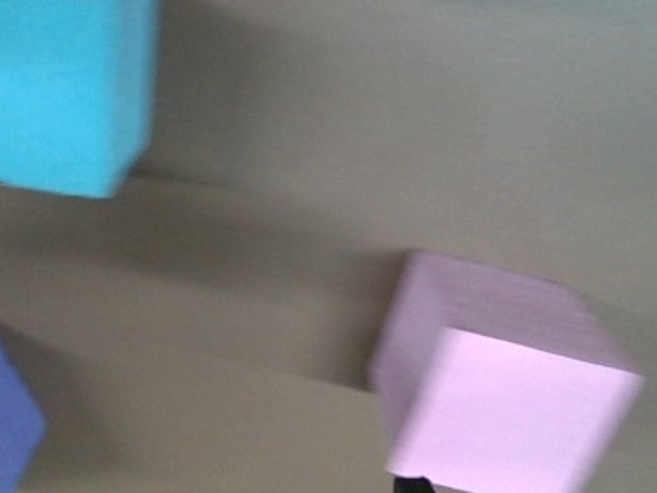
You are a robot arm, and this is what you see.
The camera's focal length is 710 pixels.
**Question:** Based on the image, should the gripper go left or right to retreat from the light blue block seen at (19,75)?
**Answer:** Right.

**Question:** Would the gripper's fingertips be short of the light blue block seen at (19,75) after a 10 cm push forward?
**Answer:** No.

